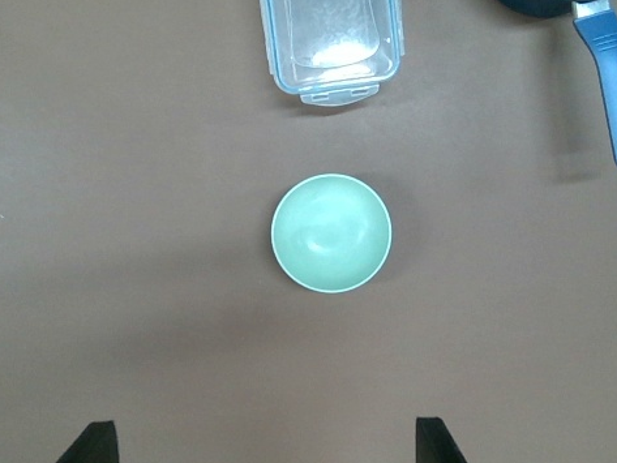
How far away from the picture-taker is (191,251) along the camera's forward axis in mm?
620

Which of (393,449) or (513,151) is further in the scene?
(393,449)

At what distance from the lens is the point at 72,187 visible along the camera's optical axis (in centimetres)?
61.5

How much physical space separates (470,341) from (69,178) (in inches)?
20.89

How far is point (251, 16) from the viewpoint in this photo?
0.583 m

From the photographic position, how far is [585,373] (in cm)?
61.8

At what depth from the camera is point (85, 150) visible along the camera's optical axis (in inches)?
23.97

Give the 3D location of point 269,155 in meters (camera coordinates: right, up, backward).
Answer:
(-0.047, 0.090, -0.605)

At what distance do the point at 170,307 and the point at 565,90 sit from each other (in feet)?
1.753

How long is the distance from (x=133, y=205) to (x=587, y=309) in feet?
1.857

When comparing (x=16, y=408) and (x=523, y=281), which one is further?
(x=16, y=408)

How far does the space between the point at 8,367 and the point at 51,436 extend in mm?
108

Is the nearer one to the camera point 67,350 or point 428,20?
point 428,20

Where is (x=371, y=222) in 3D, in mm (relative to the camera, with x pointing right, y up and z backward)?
(74, 11, -597)

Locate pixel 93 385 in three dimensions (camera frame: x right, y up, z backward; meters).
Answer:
(-0.279, -0.200, -0.643)

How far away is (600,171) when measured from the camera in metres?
0.590

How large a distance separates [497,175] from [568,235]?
0.365 feet

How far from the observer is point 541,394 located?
623 mm

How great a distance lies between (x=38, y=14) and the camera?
591 mm

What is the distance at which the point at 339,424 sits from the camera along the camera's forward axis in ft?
2.089

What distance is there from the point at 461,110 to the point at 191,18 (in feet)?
1.082
